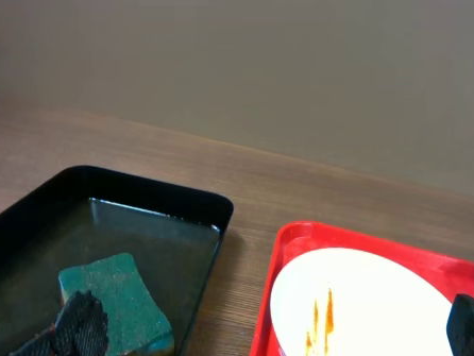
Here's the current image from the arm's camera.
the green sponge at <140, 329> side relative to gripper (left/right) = Left
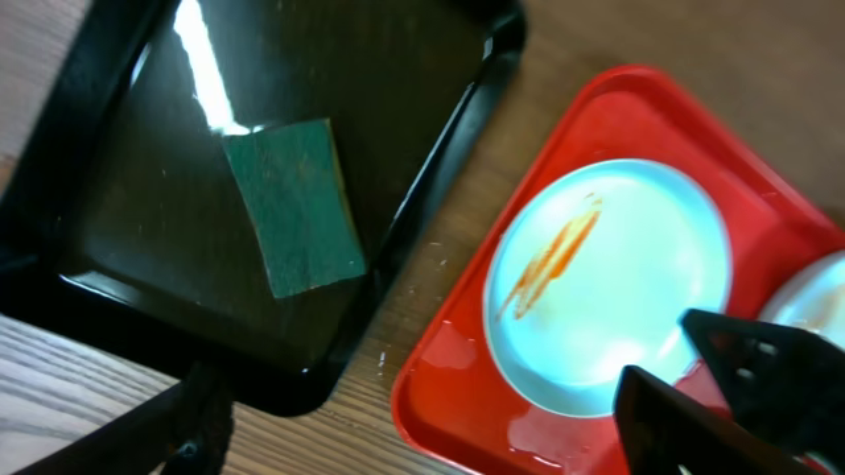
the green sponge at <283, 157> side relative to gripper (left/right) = Left
